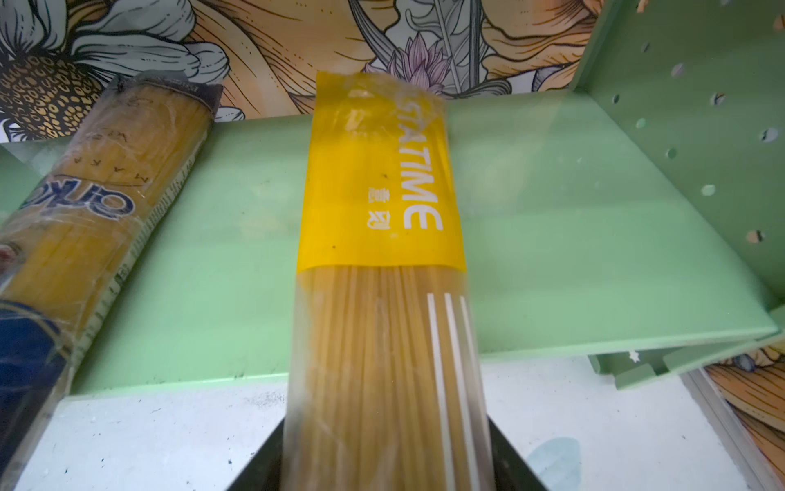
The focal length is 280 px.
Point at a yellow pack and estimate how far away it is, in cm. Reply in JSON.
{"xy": [380, 210], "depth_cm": 11.5}
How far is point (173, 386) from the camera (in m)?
0.119
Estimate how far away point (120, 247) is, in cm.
13.8
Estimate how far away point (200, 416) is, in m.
0.226
